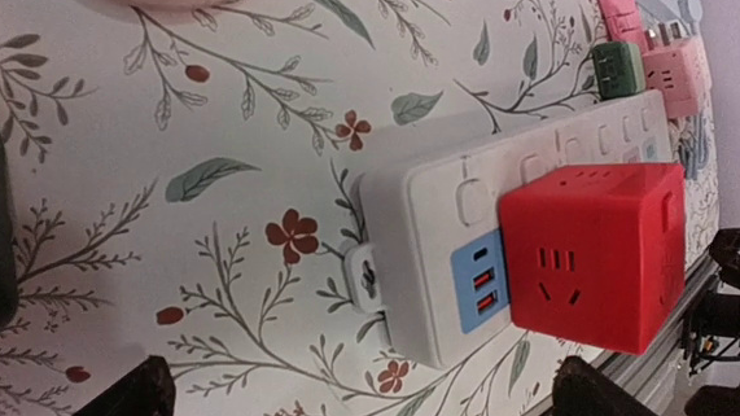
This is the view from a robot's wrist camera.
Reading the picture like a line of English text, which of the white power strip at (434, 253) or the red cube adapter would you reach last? the red cube adapter
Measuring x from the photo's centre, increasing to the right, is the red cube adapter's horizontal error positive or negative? positive
